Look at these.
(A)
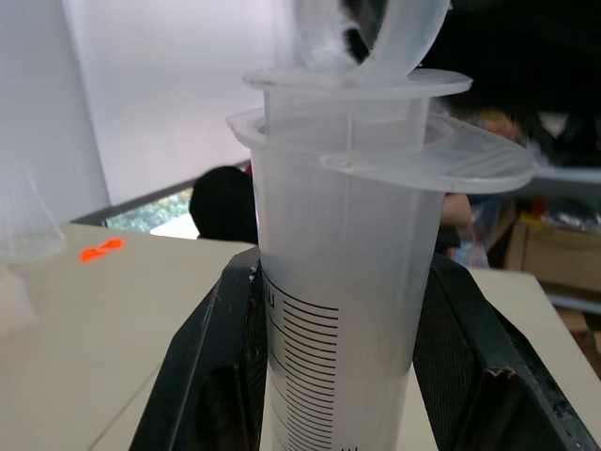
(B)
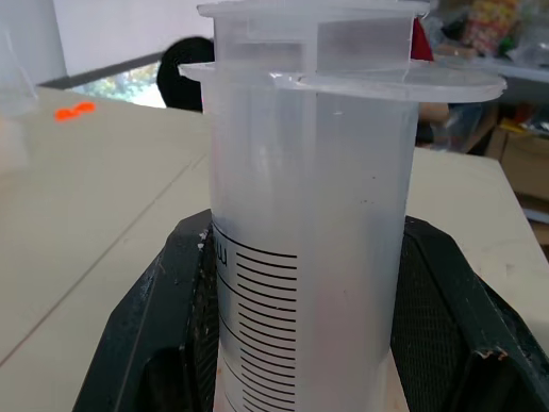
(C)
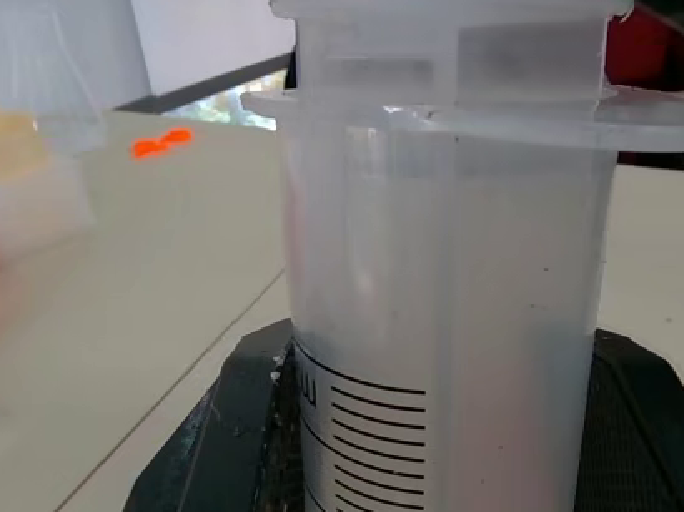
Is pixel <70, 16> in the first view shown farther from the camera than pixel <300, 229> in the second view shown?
Yes.
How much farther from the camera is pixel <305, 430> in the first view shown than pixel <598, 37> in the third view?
2.0 cm.
